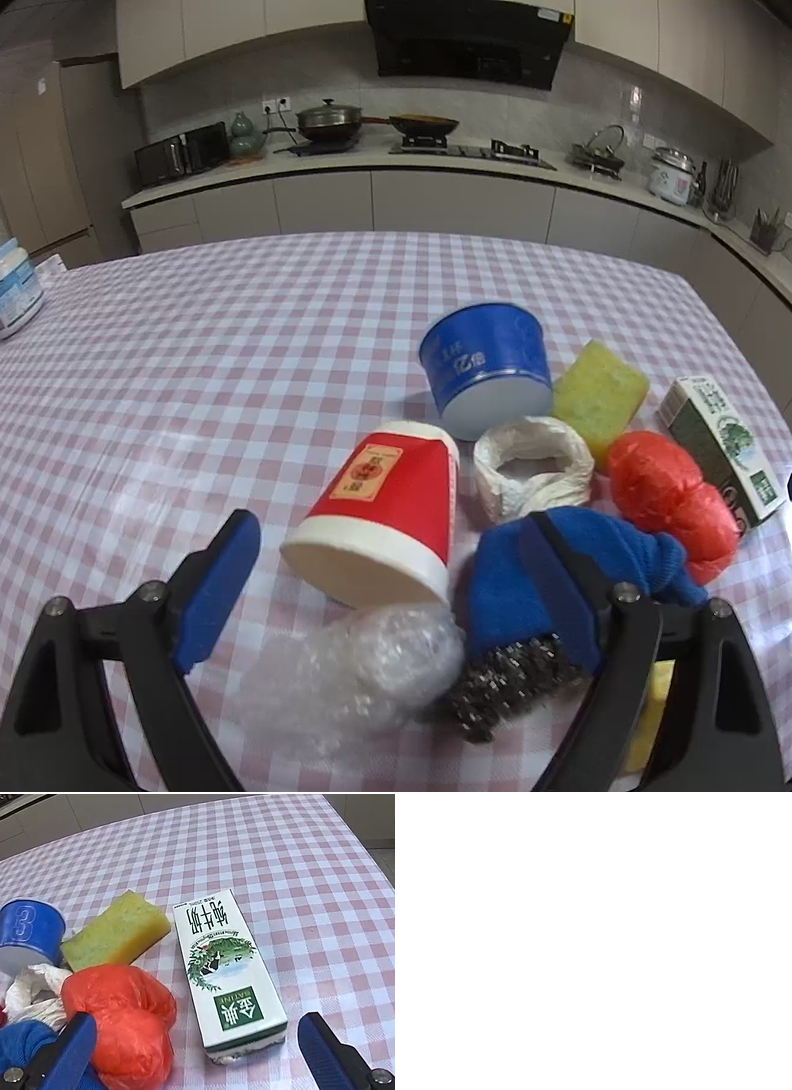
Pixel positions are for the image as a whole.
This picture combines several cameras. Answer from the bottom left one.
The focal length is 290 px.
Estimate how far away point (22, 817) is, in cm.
158.6
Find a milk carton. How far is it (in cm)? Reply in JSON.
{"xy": [226, 975], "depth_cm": 19.2}
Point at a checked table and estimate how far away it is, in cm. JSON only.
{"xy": [334, 904], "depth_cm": 26.1}
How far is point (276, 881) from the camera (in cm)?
30.2
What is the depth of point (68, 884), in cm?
39.3
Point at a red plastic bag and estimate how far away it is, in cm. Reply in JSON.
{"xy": [123, 1022], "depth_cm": 17.5}
